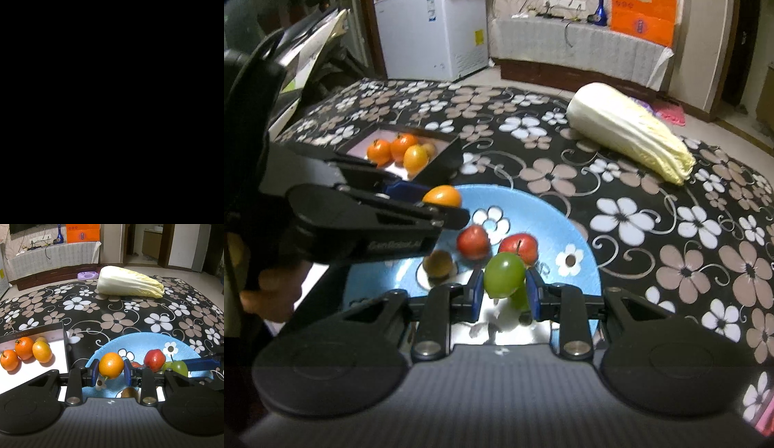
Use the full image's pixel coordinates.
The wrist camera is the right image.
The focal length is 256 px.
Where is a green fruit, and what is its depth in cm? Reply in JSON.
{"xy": [504, 278], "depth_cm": 13.8}
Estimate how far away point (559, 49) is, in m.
1.433
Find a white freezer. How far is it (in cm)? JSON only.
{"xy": [434, 37], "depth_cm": 154.7}
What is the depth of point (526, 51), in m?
1.555
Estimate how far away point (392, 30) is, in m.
1.622
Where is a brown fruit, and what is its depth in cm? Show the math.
Position in the image: (438, 264)
Edge pixels: (425, 272), (451, 256)
Span in pixels = √((451 − 425)² + (272 − 256)²) = 31 px
Actual span ≈ 2.6 cm
Depth = focal length × actual span ÷ span in pixels = 256 × 2.6 ÷ 31 = 21.5 cm
